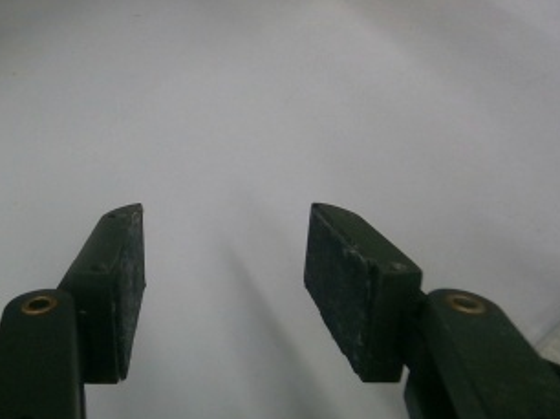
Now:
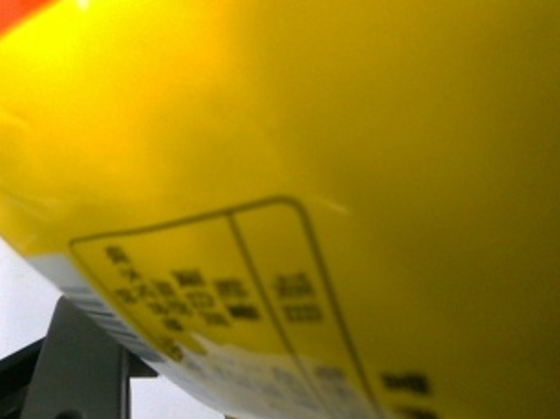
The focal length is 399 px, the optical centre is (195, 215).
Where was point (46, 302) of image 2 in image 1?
hidden
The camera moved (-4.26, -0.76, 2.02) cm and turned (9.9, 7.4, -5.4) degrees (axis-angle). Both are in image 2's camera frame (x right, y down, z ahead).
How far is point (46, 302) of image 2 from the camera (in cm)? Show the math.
In image 1: hidden, so can't triangulate
Estimated depth ≈ 16.0 cm
